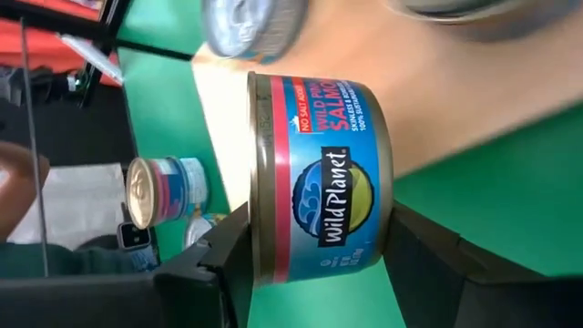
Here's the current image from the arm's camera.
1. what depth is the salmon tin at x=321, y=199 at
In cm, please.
Roughly 8.2 cm from the viewpoint.
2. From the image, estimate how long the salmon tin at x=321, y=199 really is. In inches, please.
Best guess, 2.5 in.
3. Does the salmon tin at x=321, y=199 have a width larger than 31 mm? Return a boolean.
True
